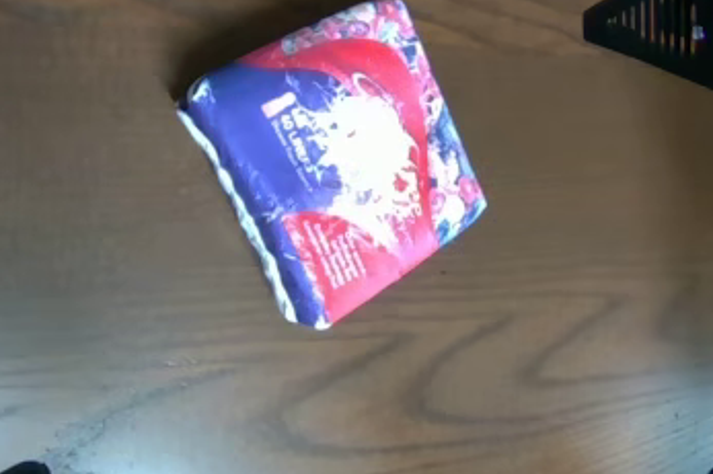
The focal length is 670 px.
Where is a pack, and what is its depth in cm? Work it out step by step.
Pixel: (333, 156)
Endpoints: (282, 40), (399, 275)
Apparent span = √((399 − 282)² + (275 − 40)²) = 263 px
Real span ≈ 13.0 cm
Distance = focal length × real span / apparent span = 670 × 13.0 / 263 = 33.1 cm
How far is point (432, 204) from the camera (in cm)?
35.3
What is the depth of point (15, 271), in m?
0.317
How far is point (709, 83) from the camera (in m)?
0.290
